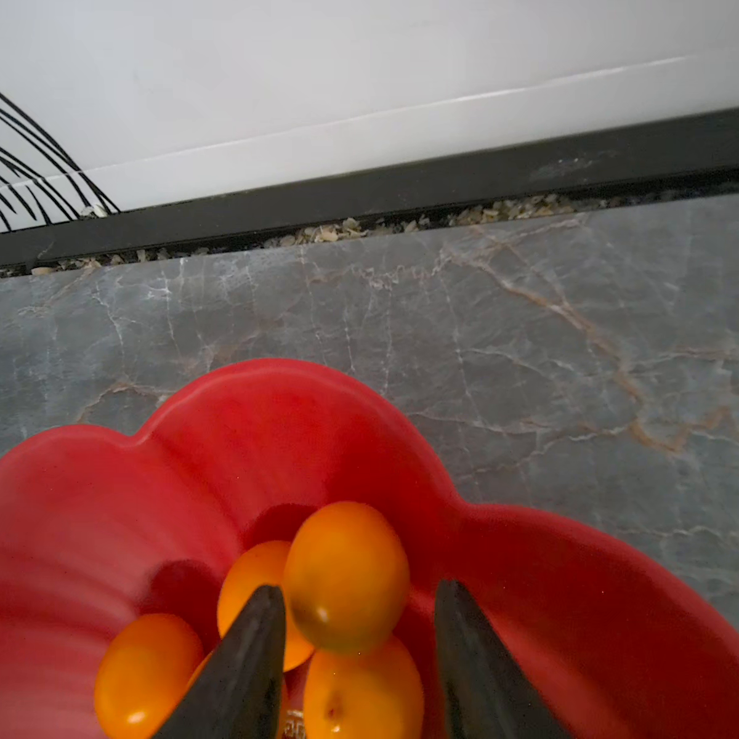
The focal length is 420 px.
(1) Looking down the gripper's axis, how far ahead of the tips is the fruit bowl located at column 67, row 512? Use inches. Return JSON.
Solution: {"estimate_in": 1.3}
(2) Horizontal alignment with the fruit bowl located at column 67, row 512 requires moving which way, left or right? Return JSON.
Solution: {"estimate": "left"}
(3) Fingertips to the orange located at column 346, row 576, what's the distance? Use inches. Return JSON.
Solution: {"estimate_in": 0.2}
